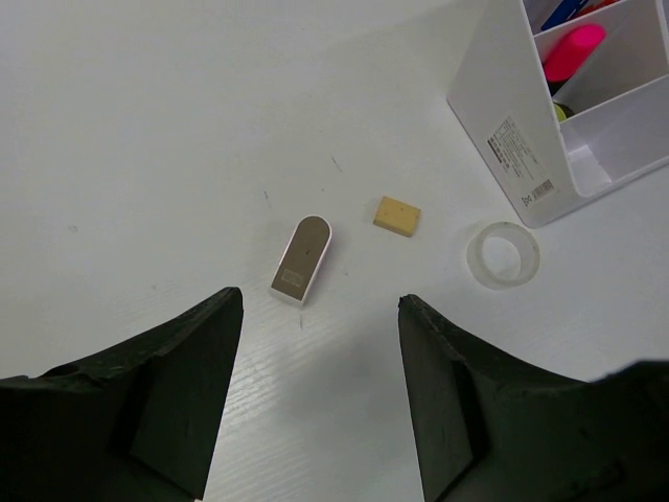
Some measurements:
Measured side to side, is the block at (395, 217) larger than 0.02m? Yes
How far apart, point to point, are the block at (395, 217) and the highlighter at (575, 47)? Looks like 0.160m.
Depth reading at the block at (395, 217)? That's 0.320m.
